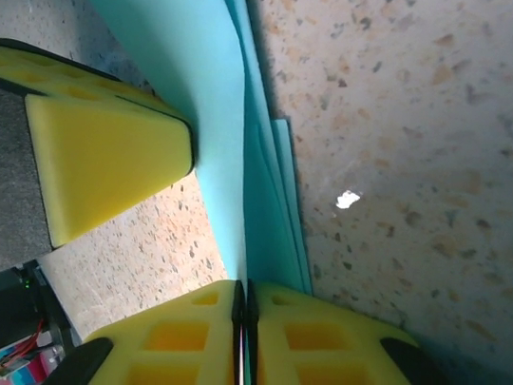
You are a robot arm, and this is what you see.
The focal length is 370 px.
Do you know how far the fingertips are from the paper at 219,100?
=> Roughly 5 centimetres
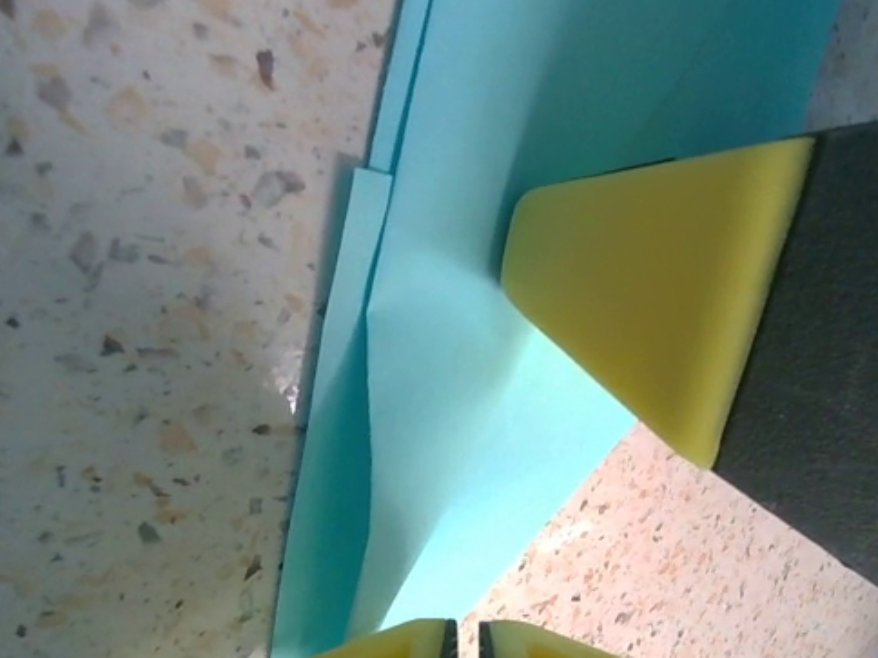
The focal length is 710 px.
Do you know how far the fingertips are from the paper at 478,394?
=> Roughly 4 centimetres
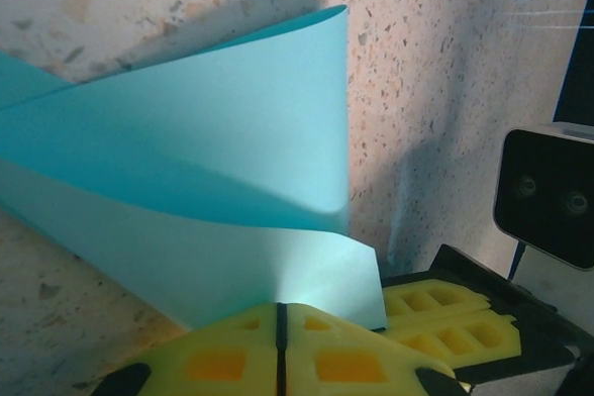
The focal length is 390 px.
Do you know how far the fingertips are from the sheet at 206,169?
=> Roughly 4 centimetres
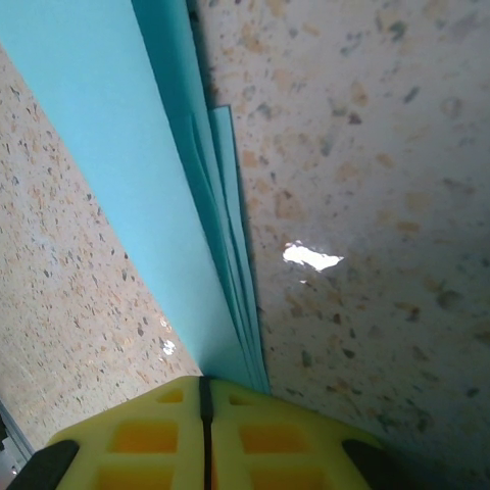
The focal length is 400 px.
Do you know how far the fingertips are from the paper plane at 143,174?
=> Roughly 5 centimetres
